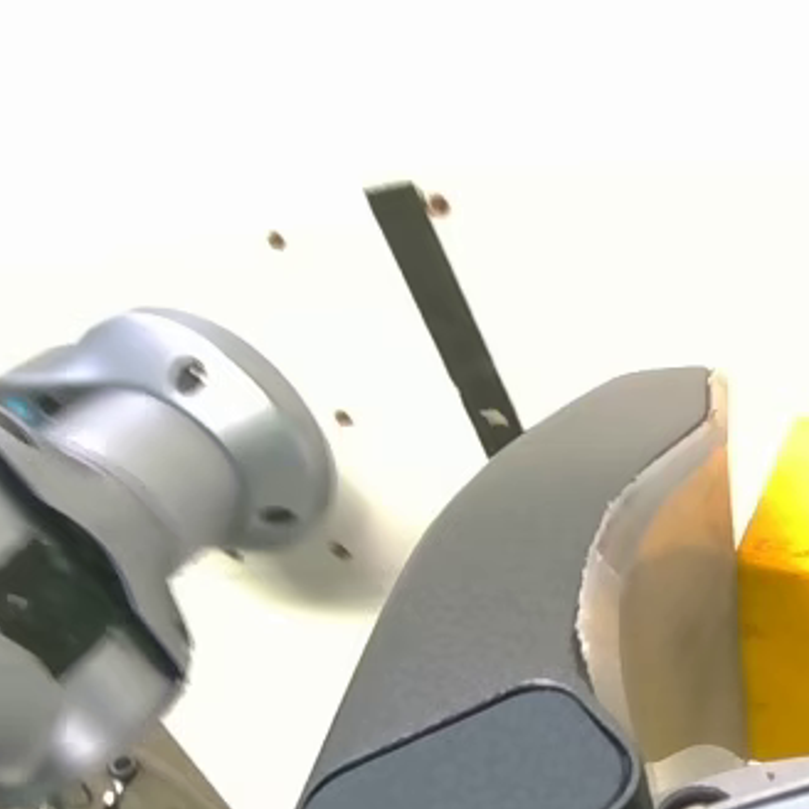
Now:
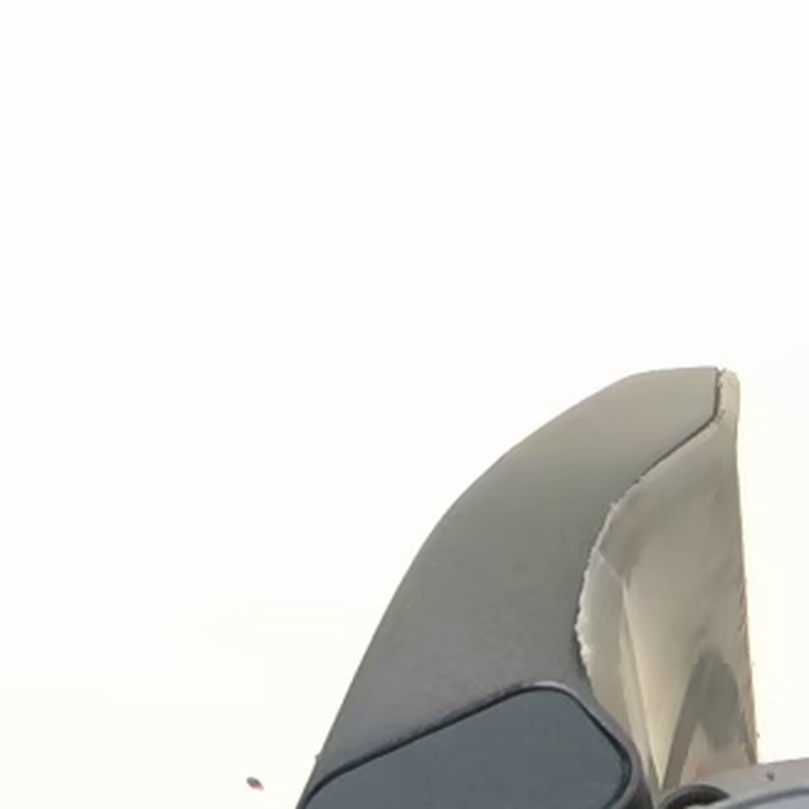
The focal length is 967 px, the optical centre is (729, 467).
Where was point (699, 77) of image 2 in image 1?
out of view
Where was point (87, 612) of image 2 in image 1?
out of view
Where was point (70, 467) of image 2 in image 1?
out of view
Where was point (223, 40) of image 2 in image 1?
out of view
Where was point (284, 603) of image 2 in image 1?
out of view
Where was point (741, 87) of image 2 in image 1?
out of view
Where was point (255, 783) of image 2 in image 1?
[275, 240]
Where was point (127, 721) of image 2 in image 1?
[113, 147]
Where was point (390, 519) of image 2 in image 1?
out of view
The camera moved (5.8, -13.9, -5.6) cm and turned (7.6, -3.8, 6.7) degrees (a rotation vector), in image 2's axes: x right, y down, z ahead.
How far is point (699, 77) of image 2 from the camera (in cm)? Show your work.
Match in image 1: out of view, so can't triangulate
Depth ≈ 19.9 cm
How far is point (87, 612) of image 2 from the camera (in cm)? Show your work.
Match in image 1: out of view, so can't triangulate
Depth ≈ 35.1 cm
